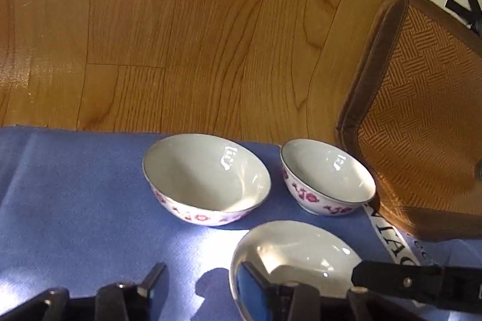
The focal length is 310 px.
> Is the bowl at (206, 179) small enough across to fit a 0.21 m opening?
Yes.
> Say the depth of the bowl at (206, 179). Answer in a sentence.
The scene depth at the bowl at (206, 179) is 0.248 m.
